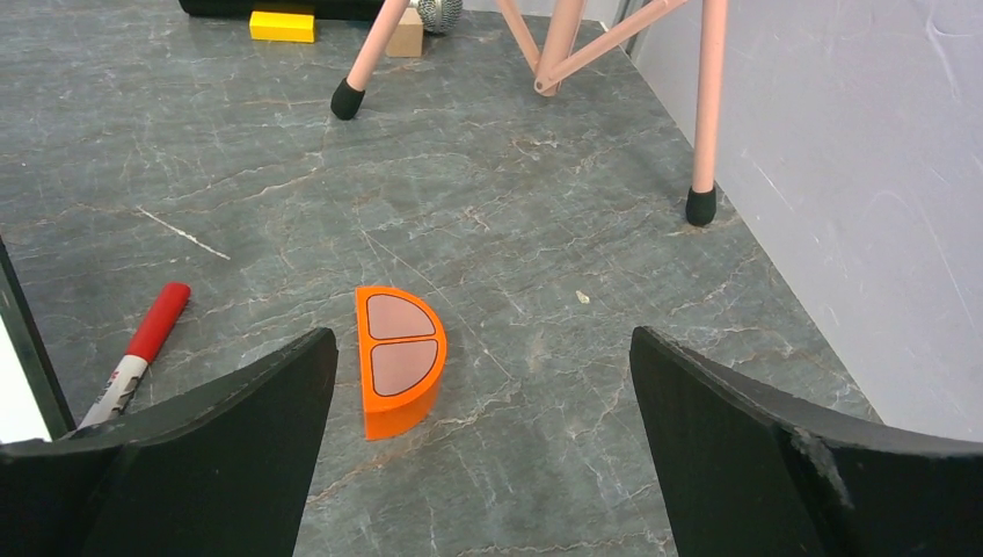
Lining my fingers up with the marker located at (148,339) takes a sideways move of 0.155 m to the left.
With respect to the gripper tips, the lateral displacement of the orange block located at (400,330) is 0.038 m to the left.
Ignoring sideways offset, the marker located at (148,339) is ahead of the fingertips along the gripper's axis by 0.042 m.
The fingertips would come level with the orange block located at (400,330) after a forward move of 0.044 m.
